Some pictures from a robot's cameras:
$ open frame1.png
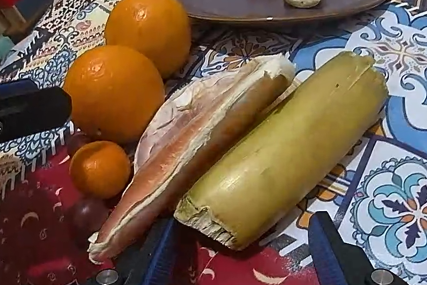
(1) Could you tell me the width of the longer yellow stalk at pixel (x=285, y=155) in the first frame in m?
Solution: 0.033m
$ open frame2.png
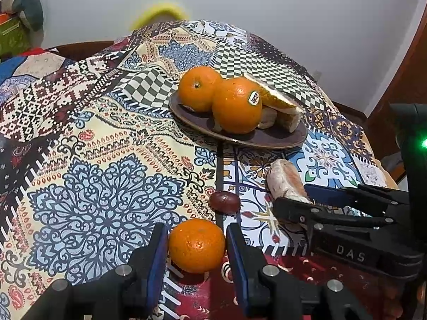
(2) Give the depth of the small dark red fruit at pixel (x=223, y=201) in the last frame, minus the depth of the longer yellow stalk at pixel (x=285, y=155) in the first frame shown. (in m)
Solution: 0.068m
